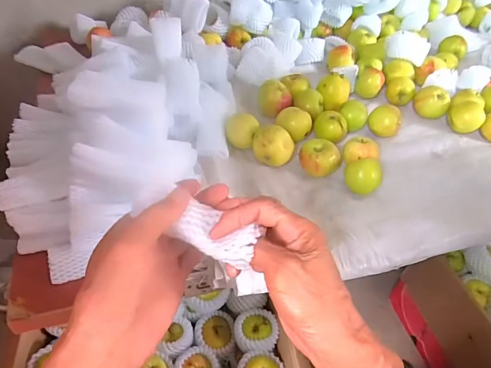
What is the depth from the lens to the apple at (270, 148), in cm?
62.4
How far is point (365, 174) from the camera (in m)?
0.575
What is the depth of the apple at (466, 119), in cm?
74.8
